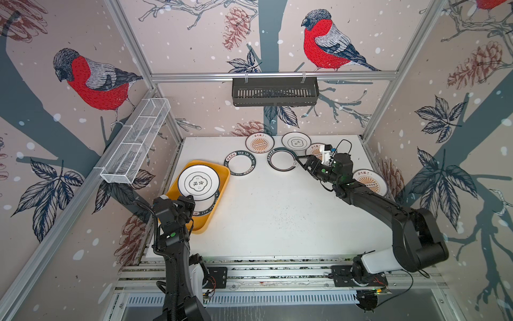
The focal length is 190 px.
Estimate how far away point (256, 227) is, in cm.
87.3
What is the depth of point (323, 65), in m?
0.937
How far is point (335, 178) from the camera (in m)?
0.692
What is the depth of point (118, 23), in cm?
75.4
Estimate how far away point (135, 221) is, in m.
0.850
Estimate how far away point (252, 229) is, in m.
0.870
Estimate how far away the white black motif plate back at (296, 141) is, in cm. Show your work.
Edge pixels: (280, 141), (312, 141)
Actual span ≈ 19.4 cm
Span in pixels = 312 - 280 = 32 px
Distance from the camera = focal length × actual span / span in pixels = 190 × 19.4 / 32 = 115.2 cm
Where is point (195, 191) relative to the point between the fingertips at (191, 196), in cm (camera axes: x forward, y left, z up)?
2.1, -0.8, 1.8
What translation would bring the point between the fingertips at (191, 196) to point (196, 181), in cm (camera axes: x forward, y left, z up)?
4.2, -0.5, 5.7
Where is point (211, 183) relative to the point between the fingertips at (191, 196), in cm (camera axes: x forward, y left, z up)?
5.8, -7.0, 4.6
